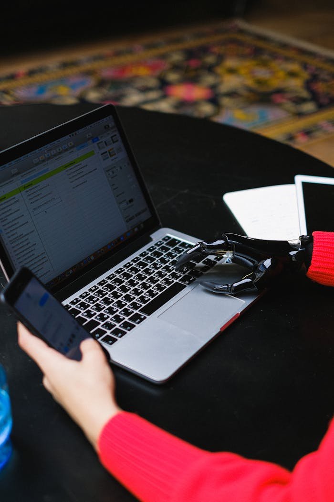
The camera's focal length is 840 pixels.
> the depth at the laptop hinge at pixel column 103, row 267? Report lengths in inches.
That's 49.9 inches.
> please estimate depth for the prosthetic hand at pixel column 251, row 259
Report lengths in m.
1.231 meters or so.
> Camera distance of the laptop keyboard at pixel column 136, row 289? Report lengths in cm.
I'd say 121.4 centimeters.
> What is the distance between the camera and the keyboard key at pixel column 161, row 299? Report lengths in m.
1.196 meters or so.
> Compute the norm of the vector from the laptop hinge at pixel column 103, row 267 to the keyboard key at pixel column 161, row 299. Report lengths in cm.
Around 12.1 centimeters, point to point.
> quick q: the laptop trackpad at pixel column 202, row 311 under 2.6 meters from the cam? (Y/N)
Y
